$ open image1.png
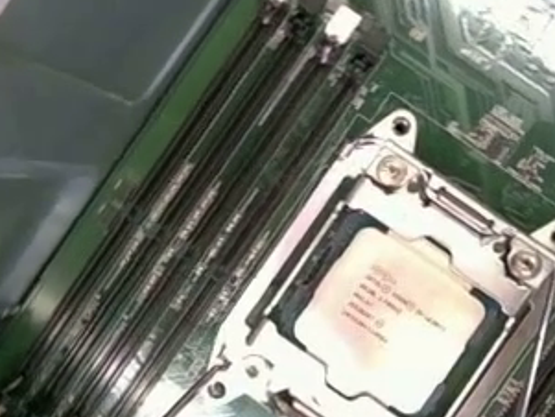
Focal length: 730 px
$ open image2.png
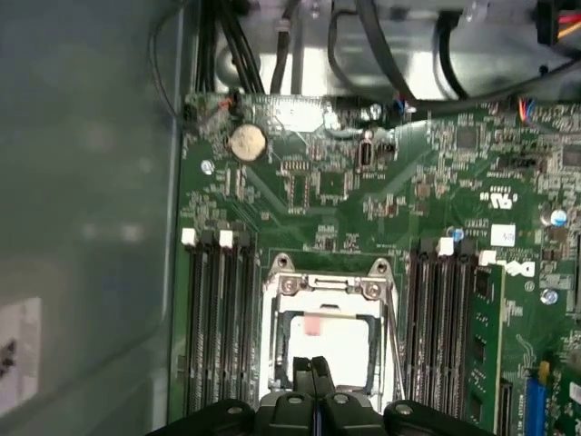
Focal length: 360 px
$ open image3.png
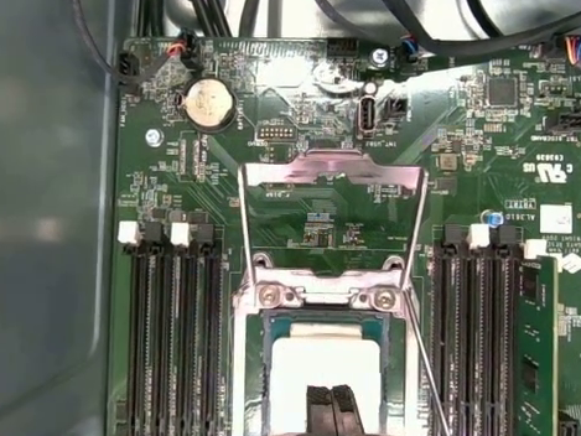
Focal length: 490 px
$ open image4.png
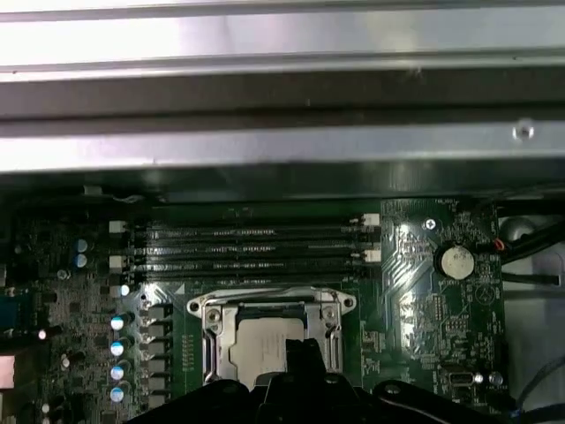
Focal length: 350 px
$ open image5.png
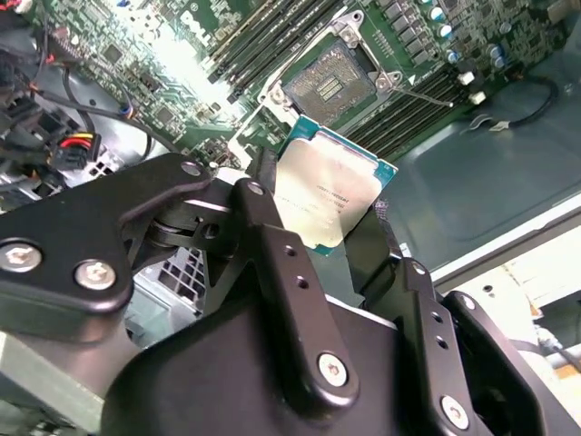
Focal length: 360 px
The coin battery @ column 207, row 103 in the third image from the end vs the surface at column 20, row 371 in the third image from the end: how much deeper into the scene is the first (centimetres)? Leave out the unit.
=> 5.0
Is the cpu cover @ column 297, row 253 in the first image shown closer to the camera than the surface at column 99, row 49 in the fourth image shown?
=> yes
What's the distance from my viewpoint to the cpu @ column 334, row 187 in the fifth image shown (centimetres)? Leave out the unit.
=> 14.3
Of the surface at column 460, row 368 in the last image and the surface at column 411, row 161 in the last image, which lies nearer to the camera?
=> surface at column 460, row 368 in the last image
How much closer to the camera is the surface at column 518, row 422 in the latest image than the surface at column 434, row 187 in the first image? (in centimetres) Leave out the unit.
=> 12.4
